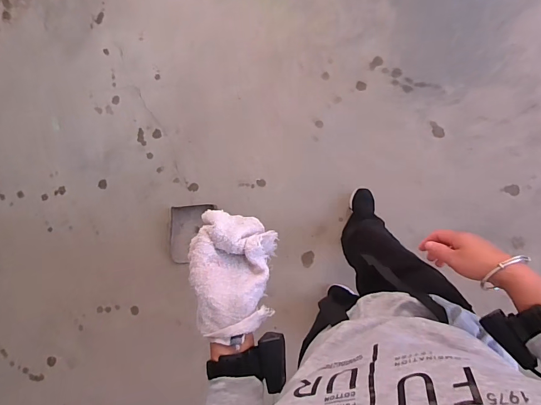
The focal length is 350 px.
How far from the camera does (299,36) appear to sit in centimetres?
149.6

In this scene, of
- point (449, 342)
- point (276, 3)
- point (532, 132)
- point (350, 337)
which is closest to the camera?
point (449, 342)

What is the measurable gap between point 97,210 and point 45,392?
2.792ft

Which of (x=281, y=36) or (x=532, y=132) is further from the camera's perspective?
(x=281, y=36)

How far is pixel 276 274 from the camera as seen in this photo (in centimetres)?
144.9

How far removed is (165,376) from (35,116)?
4.461ft

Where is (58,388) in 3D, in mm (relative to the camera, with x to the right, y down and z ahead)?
(-965, 846, 1580)

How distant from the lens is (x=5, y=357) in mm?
1524

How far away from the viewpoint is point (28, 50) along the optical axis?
1695 millimetres

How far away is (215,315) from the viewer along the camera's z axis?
454 mm

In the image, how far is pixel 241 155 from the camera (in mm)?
1518

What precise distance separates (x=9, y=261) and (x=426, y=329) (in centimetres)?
174.6

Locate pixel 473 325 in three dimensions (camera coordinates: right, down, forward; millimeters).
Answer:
(294, 178, 503)

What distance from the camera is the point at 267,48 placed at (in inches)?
60.33

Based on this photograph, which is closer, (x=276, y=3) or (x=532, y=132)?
(x=532, y=132)

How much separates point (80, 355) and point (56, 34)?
152.0cm

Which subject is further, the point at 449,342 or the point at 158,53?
the point at 158,53

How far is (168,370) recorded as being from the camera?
1.494 metres

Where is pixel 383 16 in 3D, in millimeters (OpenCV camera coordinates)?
(481, -795, 1483)

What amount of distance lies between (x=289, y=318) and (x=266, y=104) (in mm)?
915

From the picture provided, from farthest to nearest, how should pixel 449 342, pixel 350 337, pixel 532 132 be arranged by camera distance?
pixel 532 132 > pixel 350 337 > pixel 449 342

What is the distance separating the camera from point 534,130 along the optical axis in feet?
4.348

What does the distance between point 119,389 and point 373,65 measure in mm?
1813
